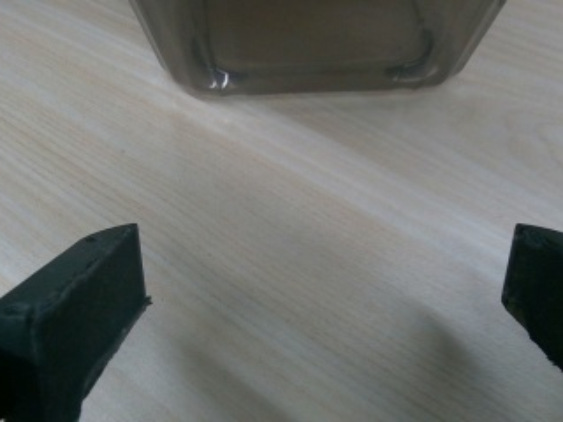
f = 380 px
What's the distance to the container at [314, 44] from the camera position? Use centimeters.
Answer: 15.7 cm from the camera.
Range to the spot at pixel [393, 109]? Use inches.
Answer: 5.9 in from the camera.
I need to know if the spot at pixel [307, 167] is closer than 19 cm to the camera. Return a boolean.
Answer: True
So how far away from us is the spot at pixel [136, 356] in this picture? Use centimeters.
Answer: About 10.8 cm from the camera.
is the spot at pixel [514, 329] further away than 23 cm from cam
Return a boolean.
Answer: False
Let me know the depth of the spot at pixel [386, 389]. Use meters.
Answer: Its depth is about 0.102 m.
